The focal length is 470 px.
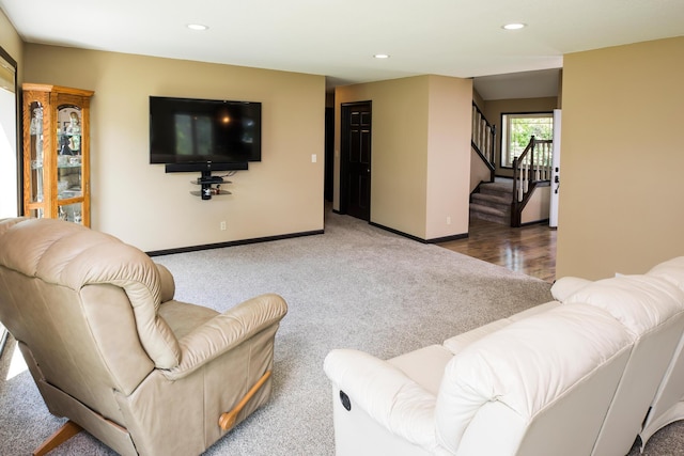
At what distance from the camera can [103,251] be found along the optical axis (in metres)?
1.58

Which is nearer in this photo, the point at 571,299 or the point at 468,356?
the point at 468,356

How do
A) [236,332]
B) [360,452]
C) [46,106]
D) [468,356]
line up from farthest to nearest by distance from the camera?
[46,106]
[236,332]
[360,452]
[468,356]

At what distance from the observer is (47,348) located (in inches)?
76.5

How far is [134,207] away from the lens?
551 cm

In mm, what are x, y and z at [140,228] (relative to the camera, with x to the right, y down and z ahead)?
(-2418, 0, 5582)

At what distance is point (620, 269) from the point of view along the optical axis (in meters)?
4.27

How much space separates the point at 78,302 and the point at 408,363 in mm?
1346

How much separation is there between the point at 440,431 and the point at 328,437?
1.21 metres

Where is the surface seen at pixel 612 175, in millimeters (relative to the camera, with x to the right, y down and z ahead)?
(2487, -481, 4270)

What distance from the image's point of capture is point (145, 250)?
18.5 ft

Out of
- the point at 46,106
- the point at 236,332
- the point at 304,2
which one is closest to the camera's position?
the point at 236,332

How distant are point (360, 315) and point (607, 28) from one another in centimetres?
295

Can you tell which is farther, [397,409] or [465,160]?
[465,160]

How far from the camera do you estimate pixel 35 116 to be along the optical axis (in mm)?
4180

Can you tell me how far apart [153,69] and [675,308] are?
551 cm

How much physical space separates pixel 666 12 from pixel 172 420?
12.5 feet

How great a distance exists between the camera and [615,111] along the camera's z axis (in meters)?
4.19

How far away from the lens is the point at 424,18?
3.44 metres

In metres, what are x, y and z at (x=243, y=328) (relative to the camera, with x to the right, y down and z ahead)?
(-0.45, 0.46, 2.12)

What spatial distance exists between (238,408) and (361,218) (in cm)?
619

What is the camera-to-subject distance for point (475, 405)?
112 cm

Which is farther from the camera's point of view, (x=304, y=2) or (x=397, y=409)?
(x=304, y=2)
